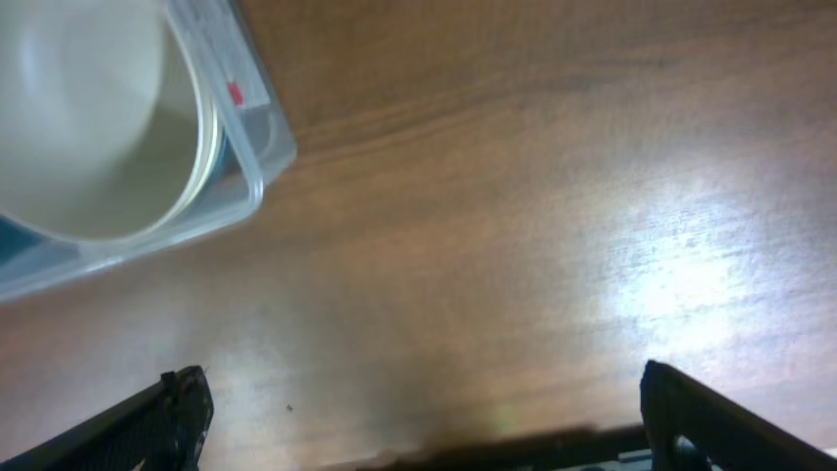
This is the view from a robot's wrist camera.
Need the left-right offset of the container seen at [47, 262] wrt the fingertips. Measure in mm.
=> Left: 240mm.
Robot self-check: advance 67mm in gripper direction; still short of the container seen at [47, 262]? True or false?
=> True.
